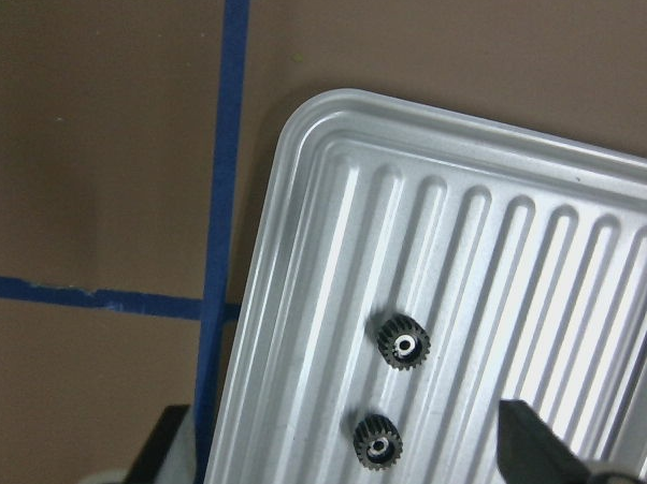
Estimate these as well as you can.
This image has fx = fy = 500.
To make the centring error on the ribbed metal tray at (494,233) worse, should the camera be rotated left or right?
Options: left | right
left
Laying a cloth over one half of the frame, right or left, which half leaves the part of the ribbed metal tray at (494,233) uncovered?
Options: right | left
left
